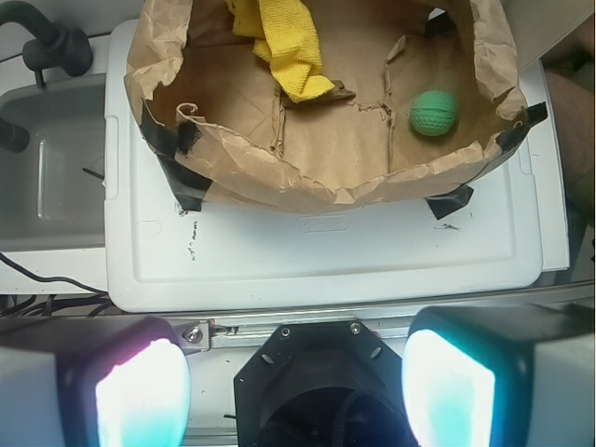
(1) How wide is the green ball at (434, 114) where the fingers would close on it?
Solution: 3.8 centimetres
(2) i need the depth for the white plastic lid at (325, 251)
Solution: 28.3 centimetres
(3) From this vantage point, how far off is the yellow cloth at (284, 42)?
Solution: 24.1 centimetres
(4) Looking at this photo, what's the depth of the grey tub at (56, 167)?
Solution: 31.3 centimetres
